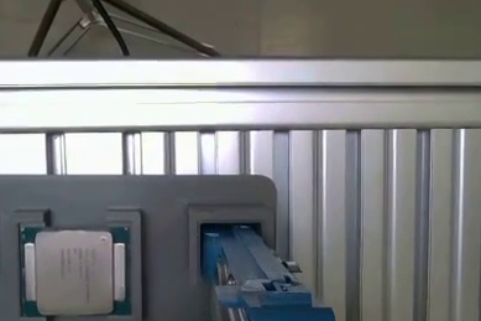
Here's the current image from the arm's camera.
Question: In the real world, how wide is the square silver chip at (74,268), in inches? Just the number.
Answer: 1.5

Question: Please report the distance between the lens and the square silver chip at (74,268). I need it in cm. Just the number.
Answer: 24.8

